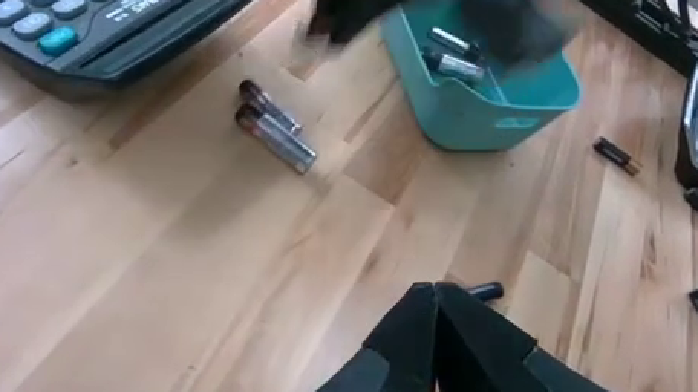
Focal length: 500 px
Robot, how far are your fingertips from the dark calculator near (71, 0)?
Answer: 0.248 metres
